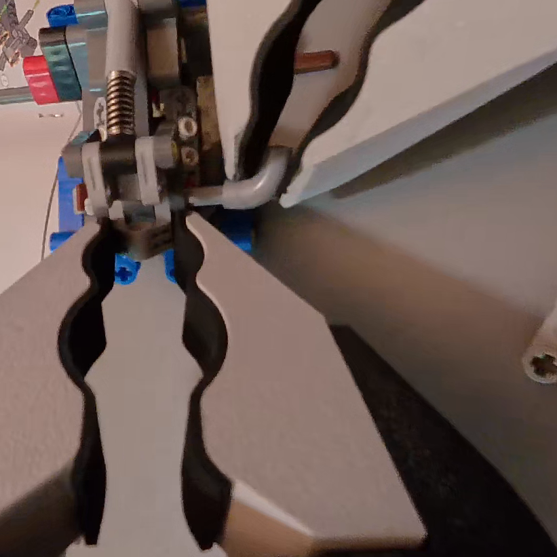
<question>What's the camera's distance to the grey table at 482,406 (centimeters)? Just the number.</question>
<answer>14.3</answer>
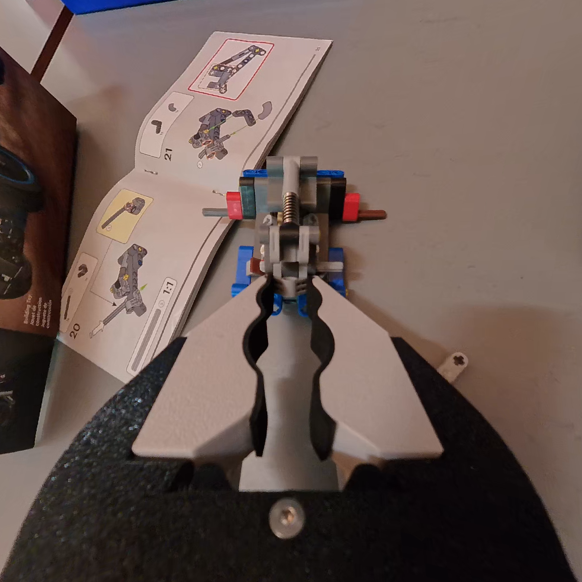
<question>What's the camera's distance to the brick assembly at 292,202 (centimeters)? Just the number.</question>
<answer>13.2</answer>
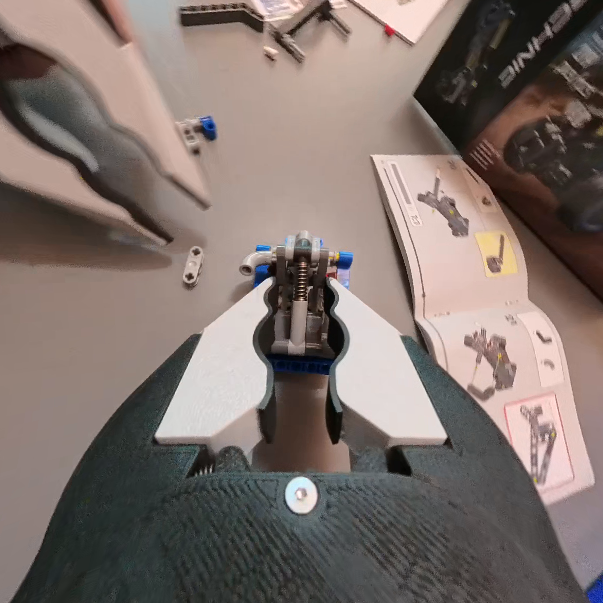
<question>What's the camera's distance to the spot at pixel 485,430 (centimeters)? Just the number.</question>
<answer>6.4</answer>
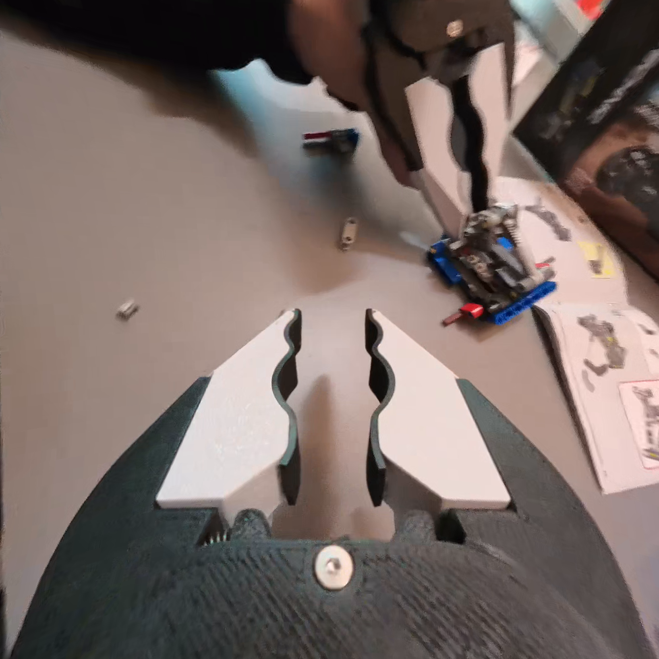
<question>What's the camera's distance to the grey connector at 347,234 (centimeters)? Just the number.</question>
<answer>22.7</answer>
